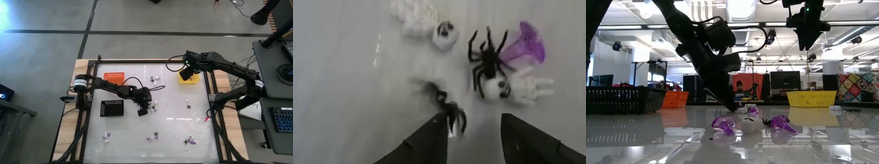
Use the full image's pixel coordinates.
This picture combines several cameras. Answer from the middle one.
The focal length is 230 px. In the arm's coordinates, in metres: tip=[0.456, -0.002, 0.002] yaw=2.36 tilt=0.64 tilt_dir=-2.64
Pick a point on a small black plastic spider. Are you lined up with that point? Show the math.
Small black plastic spider: at (446, 106)
Going straight down, the gripper lands at: (473, 124)
Offset right in the picture ~ -0.014 m
Offset up in the picture ~ 0.007 m
Picture right, in the arm's axes = (cos(yaw), sin(yaw)) = (cos(2.36), sin(2.36)) = (-0.710, 0.704)
Picture up, in the arm's axes = (-sin(yaw), cos(yaw)) = (-0.704, -0.710)
Move = offset right * picture right + offset up * picture up = -0.014 * (-0.710, 0.704) + 0.007 * (-0.704, -0.710) = (0.005, -0.015) m
Target = tip + move = (0.456, -0.002) + (0.005, -0.015) = (0.461, -0.017) m
Length of the move = sqrt(0.005**2 + (-0.015)**2) = 0.016 m
Lined up (within 0.02 m)? 0.016 < 0.02, so yes
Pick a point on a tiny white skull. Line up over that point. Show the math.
Tiny white skull: at (445, 33)
Going straight down, the gripper lands at: (473, 124)
Offset right in the picture ~ -0.016 m
Offset up in the picture ~ 0.042 m
Picture right, in the arm's axes = (cos(yaw), sin(yaw)) = (cos(2.36), sin(2.36)) = (-0.710, 0.704)
Picture up, in the arm's axes = (-sin(yaw), cos(yaw)) = (-0.704, -0.710)
Move = offset right * picture right + offset up * picture up = -0.016 * (-0.710, 0.704) + 0.042 * (-0.704, -0.710) = (-0.018, -0.041) m
Target = tip + move = (0.456, -0.002) + (-0.018, -0.041) = (0.438, -0.043) m
Length of the move = sqrt((-0.018)**2 + (-0.041)**2) = 0.045 m
Lined up to begin with (within 0.02 m)? 0.045 >= 0.02, so no
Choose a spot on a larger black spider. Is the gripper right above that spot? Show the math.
Larger black spider: at (487, 62)
Going straight down, the gripper lands at: (473, 124)
Offset right in the picture ~ 0.006 m
Offset up in the picture ~ 0.030 m
Picture right, in the arm's axes = (cos(yaw), sin(yaw)) = (cos(2.36), sin(2.36)) = (-0.710, 0.704)
Picture up, in the arm's axes = (-sin(yaw), cos(yaw)) = (-0.704, -0.710)
Move = offset right * picture right + offset up * picture up = 0.006 * (-0.710, 0.704) + 0.030 * (-0.704, -0.710) = (-0.025, -0.017) m
Target = tip + move = (0.456, -0.002) + (-0.025, -0.017) = (0.431, -0.019) m
Length of the move = sqrt((-0.025)**2 + (-0.017)**2) = 0.030 m
Lined up (within 0.02 m)? 0.030 >= 0.02, so no
